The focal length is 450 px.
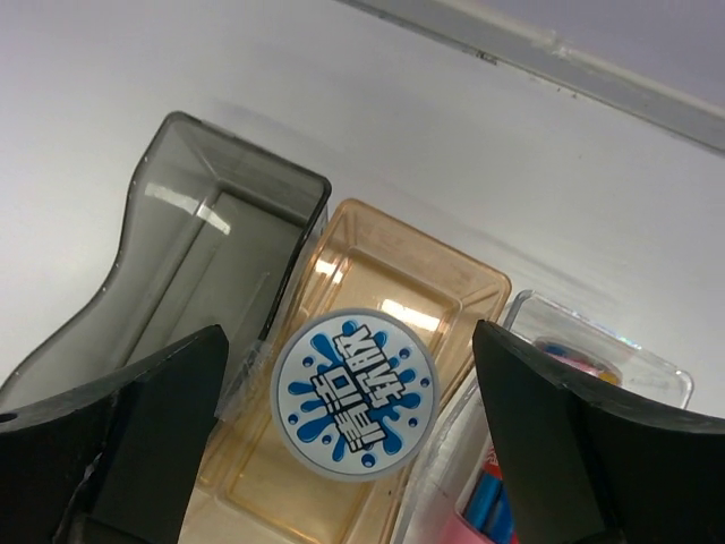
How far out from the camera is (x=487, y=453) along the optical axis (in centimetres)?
21.1

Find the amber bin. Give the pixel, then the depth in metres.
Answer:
(487, 278), 0.187 metres

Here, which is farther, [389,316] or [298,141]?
[298,141]

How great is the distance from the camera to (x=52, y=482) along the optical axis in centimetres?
6.7

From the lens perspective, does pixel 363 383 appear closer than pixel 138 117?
Yes

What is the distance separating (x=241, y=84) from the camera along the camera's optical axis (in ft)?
0.883

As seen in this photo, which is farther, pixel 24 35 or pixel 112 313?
pixel 24 35

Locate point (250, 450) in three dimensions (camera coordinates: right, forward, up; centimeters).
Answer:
(-5.9, 23.2, -9.1)

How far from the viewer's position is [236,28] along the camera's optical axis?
0.905 feet

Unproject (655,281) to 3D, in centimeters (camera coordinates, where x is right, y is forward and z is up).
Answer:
(16.8, 25.7, -0.4)

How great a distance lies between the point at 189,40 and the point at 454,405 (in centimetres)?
26.7

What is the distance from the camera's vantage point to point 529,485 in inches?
3.93

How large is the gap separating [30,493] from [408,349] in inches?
4.94

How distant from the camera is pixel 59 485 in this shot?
0.068 metres

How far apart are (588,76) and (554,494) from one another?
280mm

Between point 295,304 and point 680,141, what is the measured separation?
0.258 meters

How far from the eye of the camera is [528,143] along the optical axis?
0.270 meters

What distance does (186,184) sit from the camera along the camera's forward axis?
230 mm
